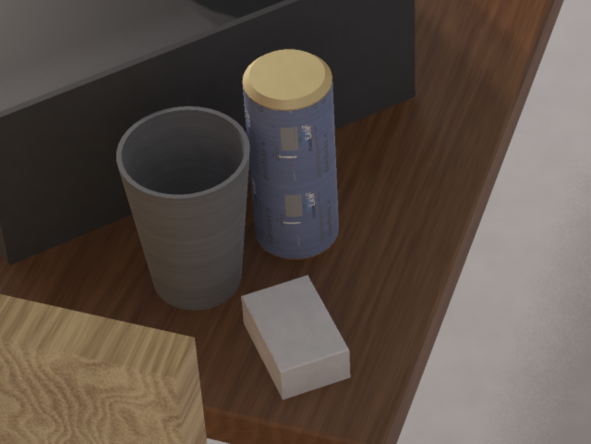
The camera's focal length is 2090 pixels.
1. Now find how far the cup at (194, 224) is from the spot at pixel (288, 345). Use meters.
approx. 0.09 metres
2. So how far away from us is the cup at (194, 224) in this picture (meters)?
approx. 1.22 metres
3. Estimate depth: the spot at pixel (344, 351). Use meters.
approx. 1.22 metres
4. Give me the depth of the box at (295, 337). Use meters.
approx. 1.23 metres
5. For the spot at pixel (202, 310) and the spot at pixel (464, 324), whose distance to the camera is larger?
the spot at pixel (464, 324)
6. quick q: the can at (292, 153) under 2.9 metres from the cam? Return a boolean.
true
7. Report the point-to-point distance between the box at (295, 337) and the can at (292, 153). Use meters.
approx. 0.11 metres
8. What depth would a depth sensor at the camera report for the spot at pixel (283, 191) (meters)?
approx. 1.26 metres
